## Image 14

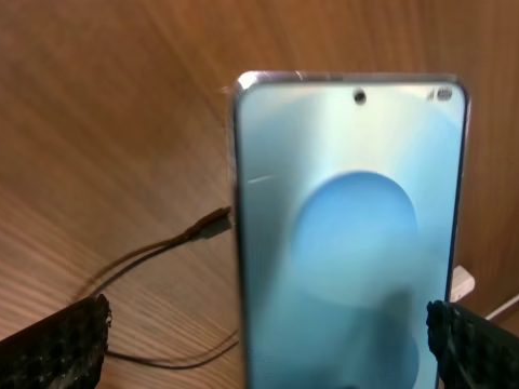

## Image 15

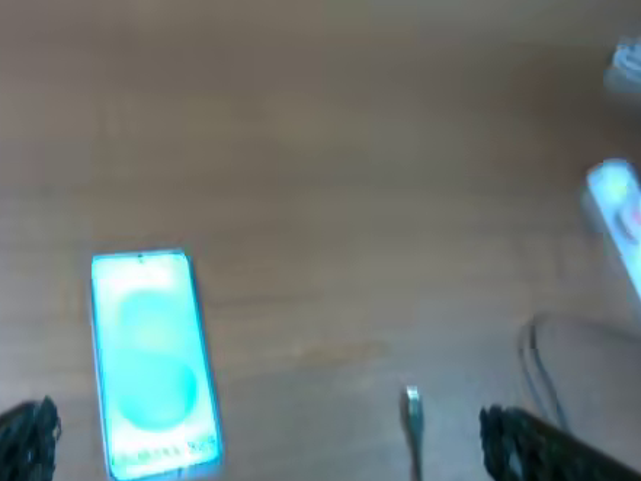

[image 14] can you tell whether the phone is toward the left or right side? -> Right.
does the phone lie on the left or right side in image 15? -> Left.
